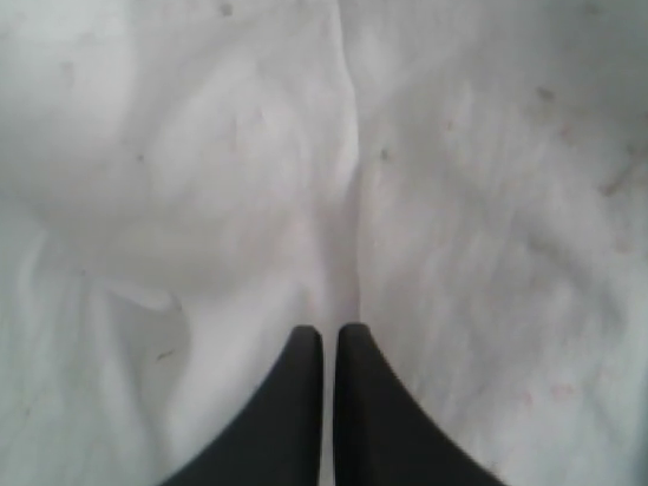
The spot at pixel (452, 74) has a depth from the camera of 0.15 meters.
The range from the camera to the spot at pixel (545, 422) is 0.15 meters.
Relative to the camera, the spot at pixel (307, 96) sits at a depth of 0.18 meters.
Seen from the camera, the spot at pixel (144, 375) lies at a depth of 0.22 meters.
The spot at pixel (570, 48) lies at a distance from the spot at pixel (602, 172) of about 0.03 meters.
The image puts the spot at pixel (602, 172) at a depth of 0.13 meters.
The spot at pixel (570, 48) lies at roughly 0.14 meters from the camera.
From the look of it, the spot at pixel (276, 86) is 0.18 meters from the camera.
